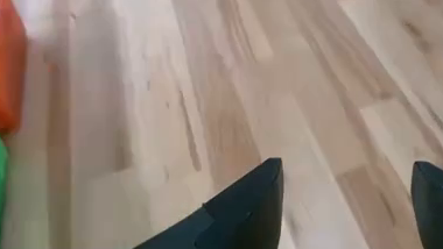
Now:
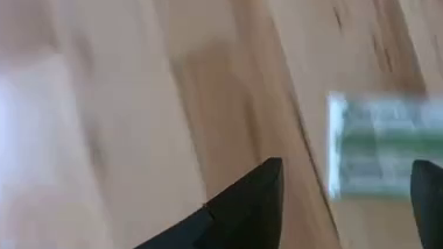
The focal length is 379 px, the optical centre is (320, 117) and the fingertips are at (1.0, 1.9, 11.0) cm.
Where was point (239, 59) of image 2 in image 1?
[373, 174]
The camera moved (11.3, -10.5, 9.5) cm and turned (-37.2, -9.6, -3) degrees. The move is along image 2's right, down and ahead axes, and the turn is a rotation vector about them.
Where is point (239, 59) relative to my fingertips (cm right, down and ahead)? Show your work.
Same point in image 1: (373, 174)
Lens distortion: small
Corrected for the turn = (373, 174) rotated by (37.2, 9.6, 3) degrees = (457, -88)
Disparity in x = 457 - 239 = 218 px
Pixels from centre = 457 - 320 = 137 px
Depth = (focal length * move right - pixels from centre * move ahead) / disparity = (379 * 11.3 - 137 * 9.5) / 218 = (4282.7 - 1301.5) / 218 = 2981.2 / 218 = 13.7 cm
Right of the camera = (x - centre x) * depth / focal length = (239 - 320) * 13.7 / 379 = -2.9 cm
Down from the camera = (y - centre y) * depth / focal length = (59 - 117) * 13.7 / 379 = -2.1 cm
Offset = (right, down, depth) - fingertips = (-2.9, -2.1, 13.7) - (1.0, 1.9, 11.0) = (-3.9, -4.0, 2.7) cm
Between the fingers? no
